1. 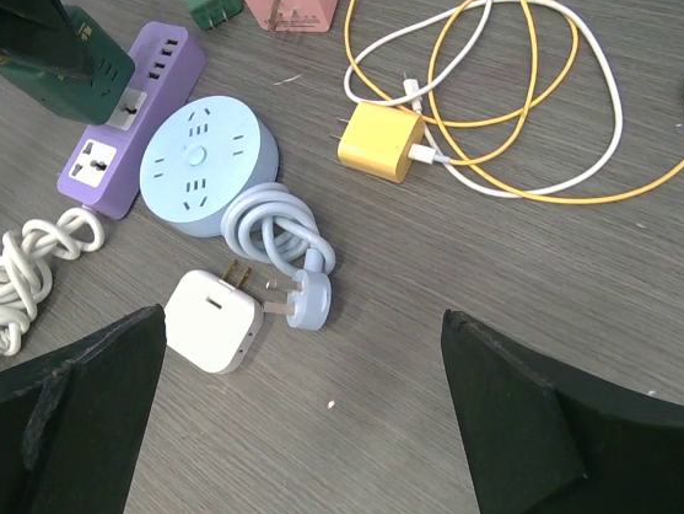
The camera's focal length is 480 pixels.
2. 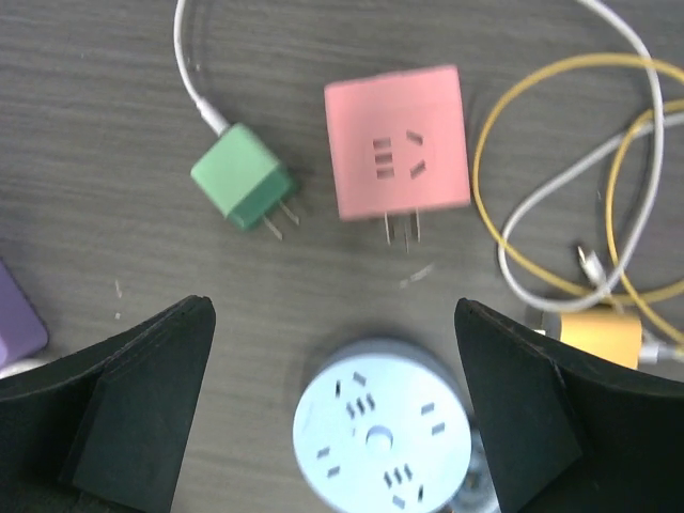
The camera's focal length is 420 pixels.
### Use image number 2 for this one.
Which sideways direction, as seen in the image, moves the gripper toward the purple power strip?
Left

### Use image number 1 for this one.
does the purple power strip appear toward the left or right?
Left

